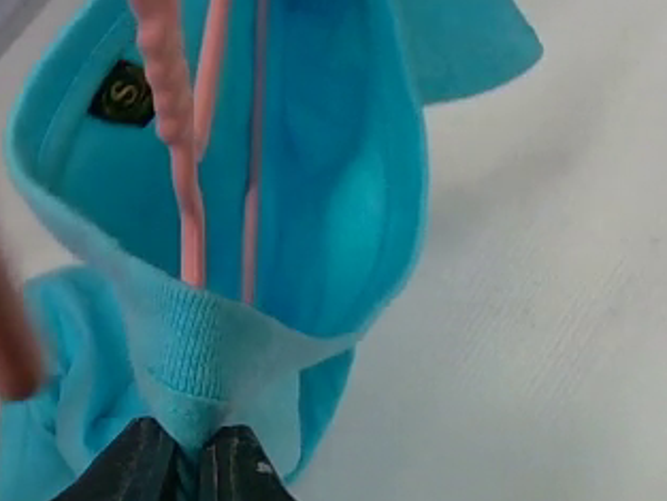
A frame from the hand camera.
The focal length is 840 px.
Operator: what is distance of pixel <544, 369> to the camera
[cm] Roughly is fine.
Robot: 51 centimeters.
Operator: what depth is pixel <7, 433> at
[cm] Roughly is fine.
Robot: 51 centimeters, roughly.
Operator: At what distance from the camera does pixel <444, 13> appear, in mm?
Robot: 286 millimeters from the camera.
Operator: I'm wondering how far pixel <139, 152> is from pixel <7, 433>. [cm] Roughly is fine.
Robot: That's roughly 37 centimeters.
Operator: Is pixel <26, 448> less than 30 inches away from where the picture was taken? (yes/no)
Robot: Yes
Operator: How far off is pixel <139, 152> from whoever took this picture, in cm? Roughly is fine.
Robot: The depth is 21 centimeters.
